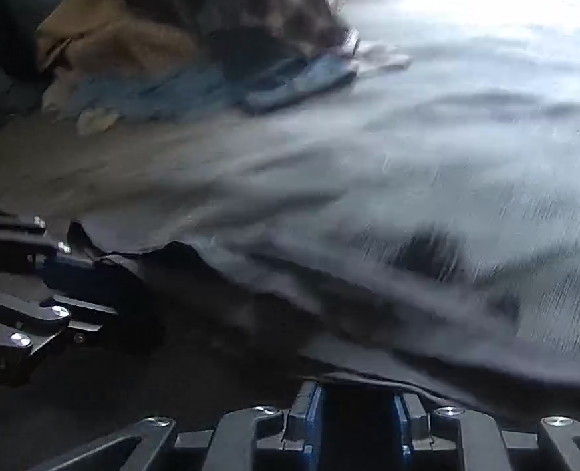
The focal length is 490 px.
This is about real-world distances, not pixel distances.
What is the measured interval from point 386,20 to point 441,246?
0.663 m

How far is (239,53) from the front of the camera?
24.27 inches

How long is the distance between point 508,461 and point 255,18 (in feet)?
2.082

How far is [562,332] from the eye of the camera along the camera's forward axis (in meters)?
0.193

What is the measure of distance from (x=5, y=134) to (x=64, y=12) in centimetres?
22.7

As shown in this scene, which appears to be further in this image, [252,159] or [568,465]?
[252,159]

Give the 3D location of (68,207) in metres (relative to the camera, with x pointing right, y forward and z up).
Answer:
(-0.195, 0.404, 0.026)

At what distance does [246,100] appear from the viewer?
0.542 m

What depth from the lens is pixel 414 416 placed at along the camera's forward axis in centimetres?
9.3

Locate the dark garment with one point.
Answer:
(242, 347)

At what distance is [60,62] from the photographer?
2.436 ft

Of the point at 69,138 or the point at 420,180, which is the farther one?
the point at 69,138

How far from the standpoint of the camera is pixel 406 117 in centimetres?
43.6

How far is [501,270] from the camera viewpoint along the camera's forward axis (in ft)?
0.787

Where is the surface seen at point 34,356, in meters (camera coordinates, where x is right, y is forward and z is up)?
(-0.094, 0.159, -0.042)

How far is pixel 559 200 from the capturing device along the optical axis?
286 mm

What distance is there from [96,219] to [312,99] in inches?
10.35

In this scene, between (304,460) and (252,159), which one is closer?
(304,460)
